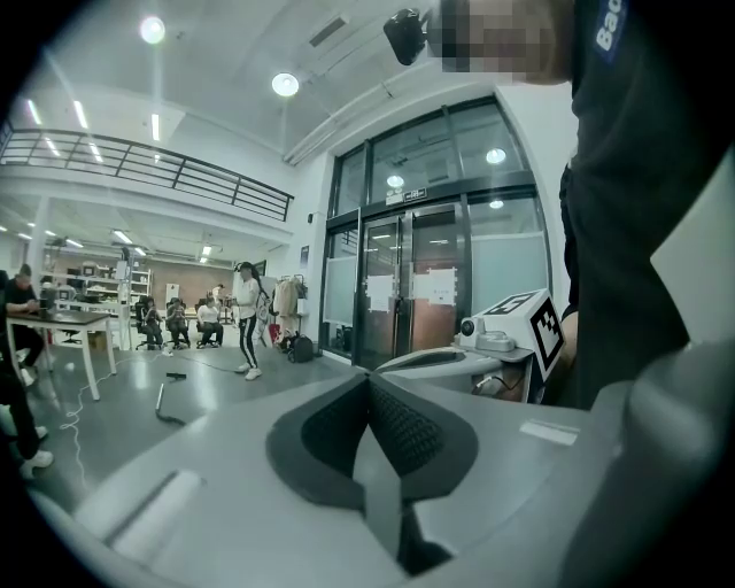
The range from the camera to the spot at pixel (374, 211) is 2.6 metres.
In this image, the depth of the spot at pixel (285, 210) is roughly 3.7 metres.
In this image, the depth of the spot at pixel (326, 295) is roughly 3.3 metres.
